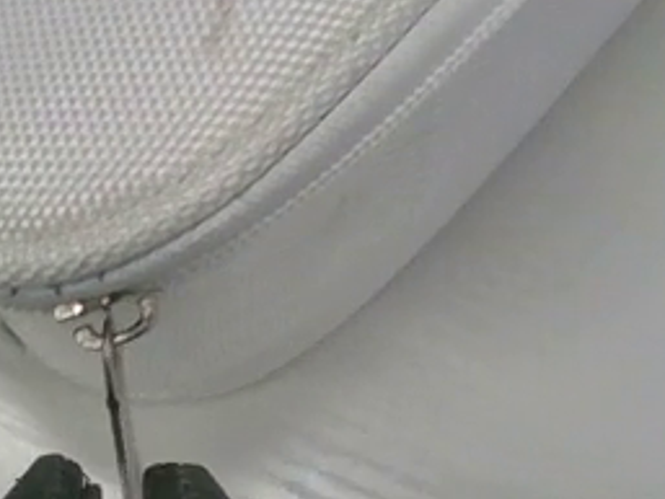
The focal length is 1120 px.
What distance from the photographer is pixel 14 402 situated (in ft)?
0.69

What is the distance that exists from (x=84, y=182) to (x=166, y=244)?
1.2cm

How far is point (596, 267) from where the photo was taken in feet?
0.74

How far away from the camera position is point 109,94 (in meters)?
0.13

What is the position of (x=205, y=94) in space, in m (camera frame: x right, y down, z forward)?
(-0.015, -0.018, 0.131)

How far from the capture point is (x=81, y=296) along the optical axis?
132mm

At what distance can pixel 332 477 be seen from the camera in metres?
0.21

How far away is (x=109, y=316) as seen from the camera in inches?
5.38

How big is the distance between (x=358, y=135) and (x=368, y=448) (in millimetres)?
91

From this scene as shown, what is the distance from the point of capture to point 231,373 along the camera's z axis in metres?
0.20

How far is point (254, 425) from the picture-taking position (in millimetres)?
212

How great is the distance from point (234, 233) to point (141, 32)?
27 millimetres

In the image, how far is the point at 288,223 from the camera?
144mm

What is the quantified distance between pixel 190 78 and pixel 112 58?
0.01 metres

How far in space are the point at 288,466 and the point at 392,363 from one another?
1.12 inches

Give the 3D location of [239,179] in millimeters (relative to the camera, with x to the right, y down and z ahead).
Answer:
(-11, -8, 130)

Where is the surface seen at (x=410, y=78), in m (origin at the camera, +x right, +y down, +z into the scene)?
(0.009, -0.020, 0.138)
